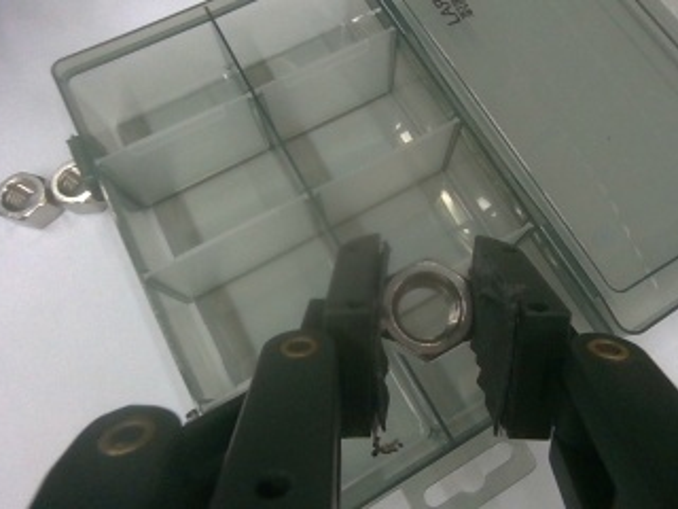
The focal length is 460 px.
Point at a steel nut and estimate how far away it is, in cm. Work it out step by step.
Location: (24, 200)
Edges: (10, 179), (42, 227)
Apparent size = √((42 − 10)² + (227 − 179)²) = 58 px
Actual size ≈ 2.3 cm
Distance = focal length × actual size / apparent size = 460 × 2.3 / 58 = 18.2 cm
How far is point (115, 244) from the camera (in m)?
0.201
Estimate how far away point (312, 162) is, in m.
0.211
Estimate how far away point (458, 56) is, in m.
0.229
